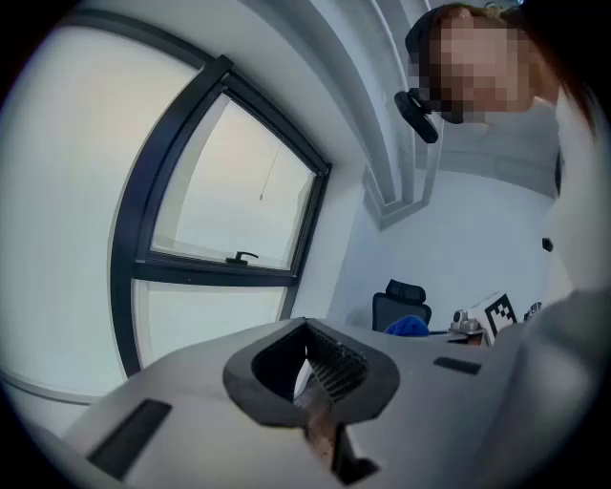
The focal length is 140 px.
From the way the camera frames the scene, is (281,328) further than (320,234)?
No

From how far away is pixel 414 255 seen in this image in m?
1.40

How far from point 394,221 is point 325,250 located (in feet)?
4.14

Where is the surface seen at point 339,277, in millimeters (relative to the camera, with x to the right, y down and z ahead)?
(202, 183, 807)

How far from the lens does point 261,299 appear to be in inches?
32.79

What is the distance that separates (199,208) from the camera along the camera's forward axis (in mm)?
506

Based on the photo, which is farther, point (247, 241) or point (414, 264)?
point (414, 264)

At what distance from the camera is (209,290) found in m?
0.58

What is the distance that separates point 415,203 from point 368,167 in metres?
1.11

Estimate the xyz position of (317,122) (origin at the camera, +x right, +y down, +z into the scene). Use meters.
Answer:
(0.072, -0.681, 0.652)

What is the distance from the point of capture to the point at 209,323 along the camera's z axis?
0.60 m

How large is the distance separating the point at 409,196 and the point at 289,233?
1.46 meters

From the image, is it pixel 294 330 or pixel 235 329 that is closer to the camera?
pixel 294 330

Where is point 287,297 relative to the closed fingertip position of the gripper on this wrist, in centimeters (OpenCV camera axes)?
(-12.3, 30.7, 85.6)

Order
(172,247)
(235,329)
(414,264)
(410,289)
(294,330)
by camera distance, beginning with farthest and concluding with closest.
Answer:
(414,264) → (410,289) → (235,329) → (172,247) → (294,330)

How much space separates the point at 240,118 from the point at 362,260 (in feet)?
5.71

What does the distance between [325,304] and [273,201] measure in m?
0.67

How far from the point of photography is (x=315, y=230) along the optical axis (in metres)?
0.98

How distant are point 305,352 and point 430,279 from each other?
70.82 inches

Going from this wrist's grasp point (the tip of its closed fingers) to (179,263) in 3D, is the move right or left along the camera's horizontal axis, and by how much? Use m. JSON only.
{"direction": "left", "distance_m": 0.467}

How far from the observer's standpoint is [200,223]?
0.53 meters

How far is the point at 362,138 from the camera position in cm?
73.4

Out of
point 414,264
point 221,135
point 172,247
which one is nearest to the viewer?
point 172,247

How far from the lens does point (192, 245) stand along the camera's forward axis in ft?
1.68

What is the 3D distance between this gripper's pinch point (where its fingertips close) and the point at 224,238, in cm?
64.2

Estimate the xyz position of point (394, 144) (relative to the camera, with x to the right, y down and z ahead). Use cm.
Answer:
(66.9, -75.1, 83.4)

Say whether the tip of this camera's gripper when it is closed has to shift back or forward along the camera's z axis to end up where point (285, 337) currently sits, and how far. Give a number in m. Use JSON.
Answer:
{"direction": "back", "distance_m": 0.030}
